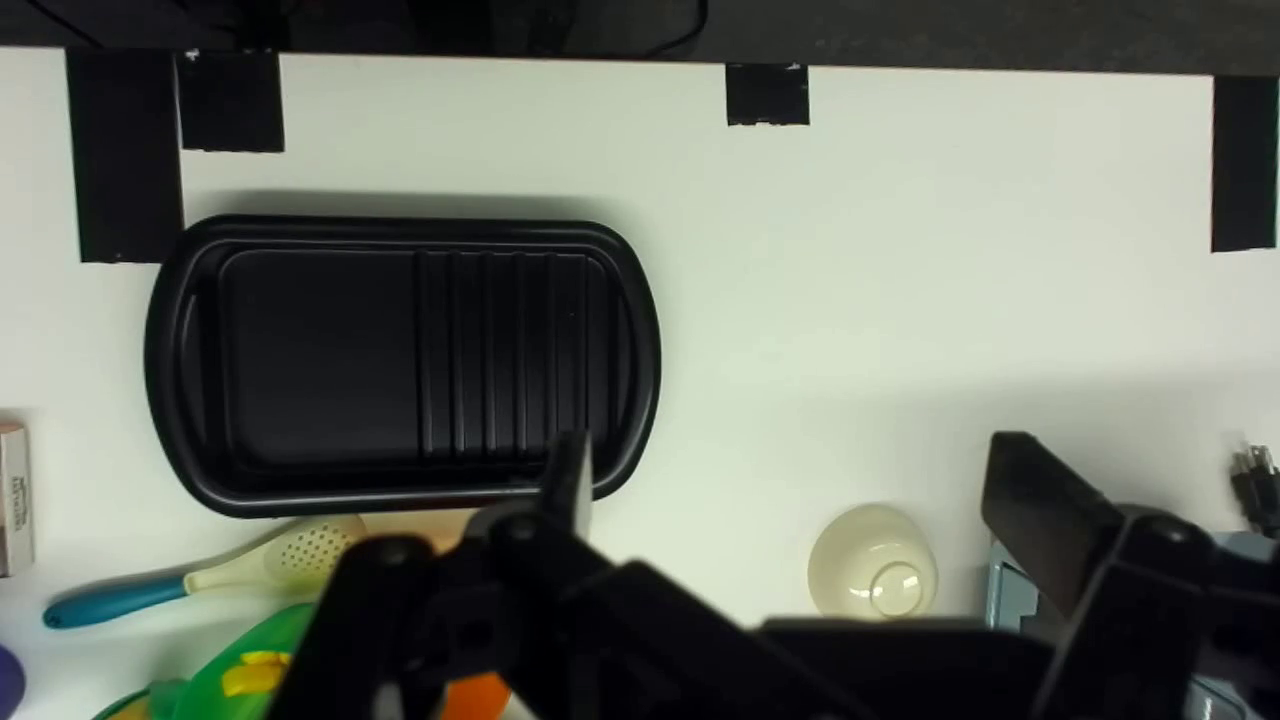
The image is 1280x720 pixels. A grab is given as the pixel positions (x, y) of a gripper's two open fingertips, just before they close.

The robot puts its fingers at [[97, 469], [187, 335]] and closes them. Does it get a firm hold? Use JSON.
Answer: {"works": false, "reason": "finger_hits_object"}

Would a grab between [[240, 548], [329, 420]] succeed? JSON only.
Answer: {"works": true}

